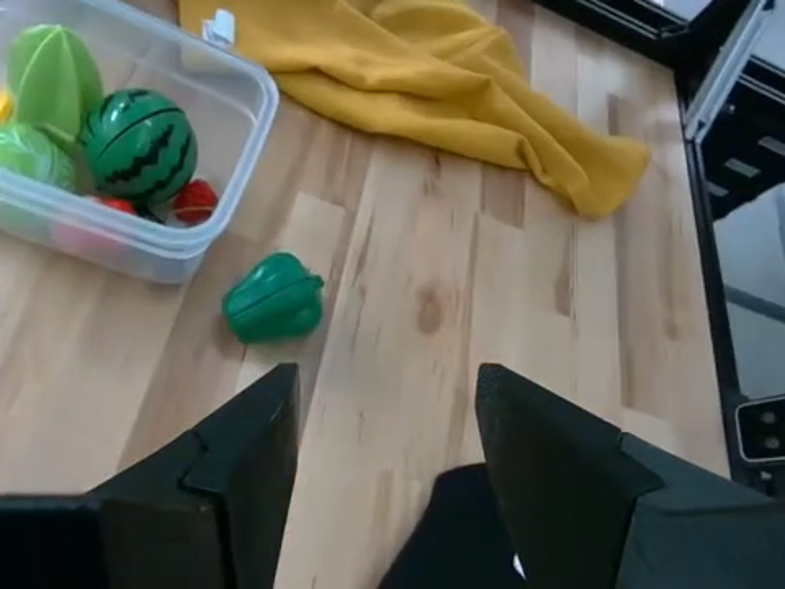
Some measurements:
Suppose another picture is butted against this photo's right edge. Is the striped melon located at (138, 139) nearer that shared border than the opposite edge?
no
After the wrist spins the camera 360 degrees about its viewing axis, where does the striped melon appear, left or right?
left
